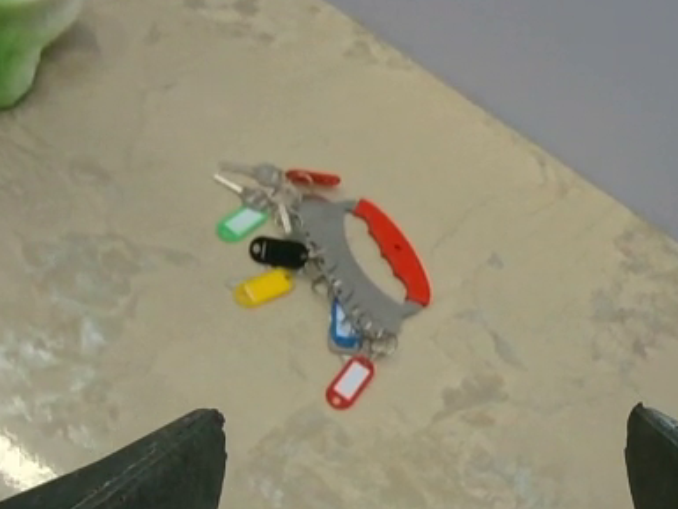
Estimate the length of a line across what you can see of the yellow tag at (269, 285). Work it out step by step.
True size ~ 4.7 cm
Edges: (236, 299), (291, 276)
Apparent size = sqrt((291 - 236)**2 + (299 - 276)**2) = 60 px
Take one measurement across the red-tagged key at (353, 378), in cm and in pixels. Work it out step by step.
True size ~ 4.5 cm
Edges: (333, 405), (367, 360)
Apparent size = sqrt((367 - 333)**2 + (405 - 360)**2) = 56 px
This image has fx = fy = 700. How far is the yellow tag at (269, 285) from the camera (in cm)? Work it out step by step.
Distance = focal length * true size / apparent size = 700 * 4.7 / 60 = 54.8 cm
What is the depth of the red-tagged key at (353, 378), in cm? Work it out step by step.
Distance = focal length * true size / apparent size = 700 * 4.5 / 56 = 56.2 cm
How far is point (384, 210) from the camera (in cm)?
62.9
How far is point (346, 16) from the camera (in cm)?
75.6
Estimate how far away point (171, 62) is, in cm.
63.7
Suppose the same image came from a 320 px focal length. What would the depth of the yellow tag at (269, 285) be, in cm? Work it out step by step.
Distance = focal length * true size / apparent size = 320 * 4.7 / 60 = 25.1 cm
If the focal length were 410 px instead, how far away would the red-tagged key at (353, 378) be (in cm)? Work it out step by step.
Distance = focal length * true size / apparent size = 410 * 4.5 / 56 = 32.9 cm
